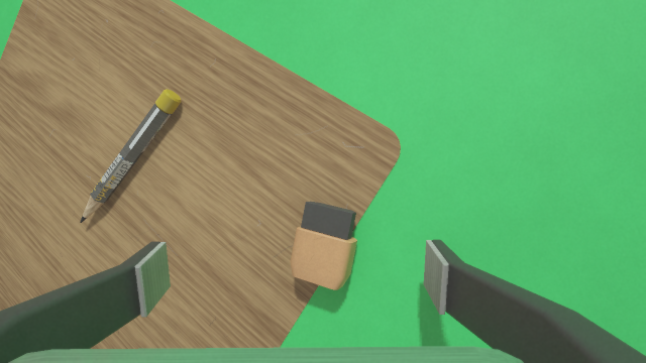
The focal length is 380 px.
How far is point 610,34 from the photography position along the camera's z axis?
141 millimetres

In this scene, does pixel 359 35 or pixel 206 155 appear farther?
pixel 206 155

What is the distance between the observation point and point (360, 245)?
0.574 ft

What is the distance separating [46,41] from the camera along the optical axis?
0.855 feet

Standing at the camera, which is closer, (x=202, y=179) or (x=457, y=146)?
(x=457, y=146)

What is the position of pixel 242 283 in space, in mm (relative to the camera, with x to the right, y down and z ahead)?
(-42, 53, 198)

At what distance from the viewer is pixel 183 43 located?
0.216m

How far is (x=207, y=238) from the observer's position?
20.7 cm

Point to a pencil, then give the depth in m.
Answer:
[132, 150], 0.216 m

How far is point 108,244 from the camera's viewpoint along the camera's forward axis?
234mm

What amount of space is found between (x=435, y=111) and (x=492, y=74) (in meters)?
0.026

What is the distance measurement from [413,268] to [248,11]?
0.504 ft

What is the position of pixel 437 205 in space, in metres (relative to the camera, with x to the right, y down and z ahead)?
(0.049, 0.010, 0.163)

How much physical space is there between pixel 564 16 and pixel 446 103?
0.053 m

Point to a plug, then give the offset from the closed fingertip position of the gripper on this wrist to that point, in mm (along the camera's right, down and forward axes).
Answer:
(324, 245), offset (11, -4, 19)

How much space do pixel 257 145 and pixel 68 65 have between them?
15.7 cm

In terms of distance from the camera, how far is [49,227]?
255 mm

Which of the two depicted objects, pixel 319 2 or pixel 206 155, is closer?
pixel 319 2

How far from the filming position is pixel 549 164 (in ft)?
0.484
